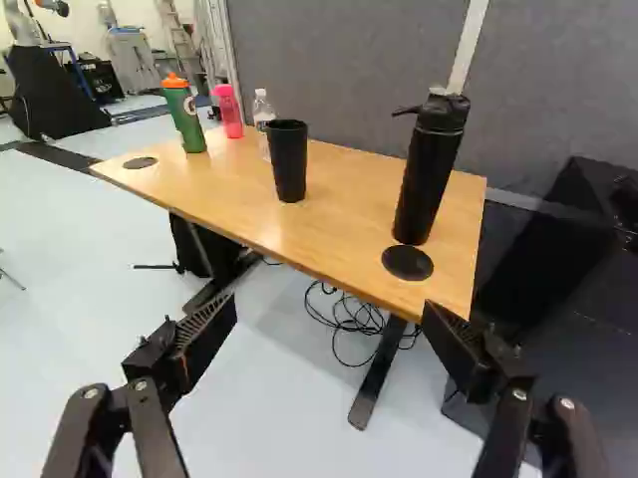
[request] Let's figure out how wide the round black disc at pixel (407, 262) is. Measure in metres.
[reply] 0.094
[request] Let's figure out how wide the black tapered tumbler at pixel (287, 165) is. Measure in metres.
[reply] 0.076
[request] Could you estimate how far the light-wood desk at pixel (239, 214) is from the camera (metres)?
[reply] 0.538
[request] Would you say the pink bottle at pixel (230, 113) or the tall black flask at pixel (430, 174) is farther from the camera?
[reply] pink bottle
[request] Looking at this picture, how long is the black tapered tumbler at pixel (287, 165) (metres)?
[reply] 0.183
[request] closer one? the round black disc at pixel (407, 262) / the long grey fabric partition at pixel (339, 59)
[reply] round black disc
